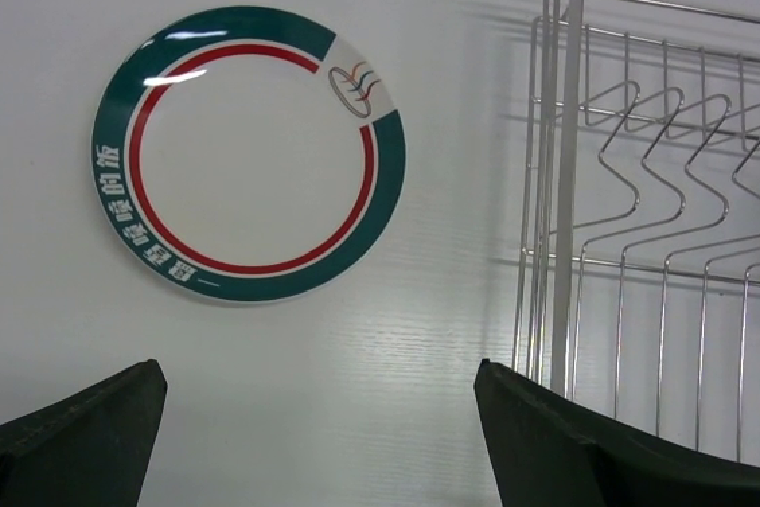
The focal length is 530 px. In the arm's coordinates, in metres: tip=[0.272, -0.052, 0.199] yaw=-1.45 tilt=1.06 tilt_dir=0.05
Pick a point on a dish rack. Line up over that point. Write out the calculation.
Dish rack: at (642, 281)
Where the gripper would land: (291, 391)
Offset right in the image ≈ 0.249 m
Offset up in the image ≈ 0.077 m
Image right, in the arm's axes = (cos(yaw), sin(yaw)) = (cos(-1.45), sin(-1.45)) = (0.121, -0.993)
Image up, in the arm's axes = (-sin(yaw), cos(yaw)) = (0.993, 0.121)
Move = offset right · image right + offset up · image up = 0.249 · (0.121, -0.993) + 0.077 · (0.993, 0.121) = (0.107, -0.238) m
New position = tip + move = (0.272, -0.052) + (0.107, -0.238) = (0.379, -0.290) m
Length of the move = √(0.107² + (-0.238)²) = 0.261 m
Lined up before the move (within 0.02 m)? 0.261 ≥ 0.02, so no
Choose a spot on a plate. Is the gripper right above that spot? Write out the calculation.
Plate: at (248, 139)
Where the gripper would land: (291, 391)
Offset right in the image ≈ -0.031 m
Offset up in the image ≈ 0.166 m
Image right, in the arm's axes = (cos(yaw), sin(yaw)) = (cos(-1.45), sin(-1.45)) = (0.121, -0.993)
Image up, in the arm's axes = (-sin(yaw), cos(yaw)) = (0.993, 0.121)
Move = offset right · image right + offset up · image up = -0.031 · (0.121, -0.993) + 0.166 · (0.993, 0.121) = (0.161, 0.051) m
New position = tip + move = (0.272, -0.052) + (0.161, 0.051) = (0.433, -0.001) m
Length of the move = √(0.161² + 0.051²) = 0.169 m
Lined up (within 0.02 m)? 0.169 ≥ 0.02, so no
